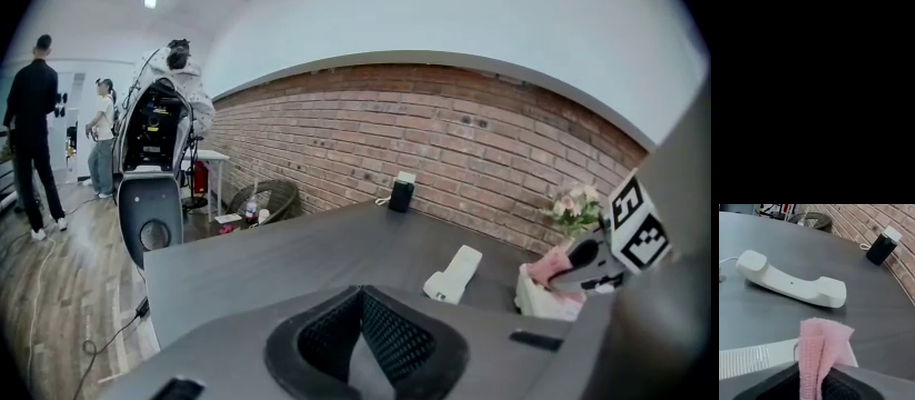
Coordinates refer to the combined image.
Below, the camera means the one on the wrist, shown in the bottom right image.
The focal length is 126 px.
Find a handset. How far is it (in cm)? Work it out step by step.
Pixel: (789, 281)
Edges: (737, 262), (845, 299)
Span in the image = √((845 - 737)² + (299 - 262)²) = 114 px
Real span ≈ 19.4 cm
Depth = focal length · real span / span in the image = 126 · 19.4 / 114 = 21.4 cm
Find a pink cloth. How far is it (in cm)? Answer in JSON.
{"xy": [815, 359], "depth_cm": 8.4}
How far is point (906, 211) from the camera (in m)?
0.432
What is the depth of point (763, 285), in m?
0.213
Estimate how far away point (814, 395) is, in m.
0.083
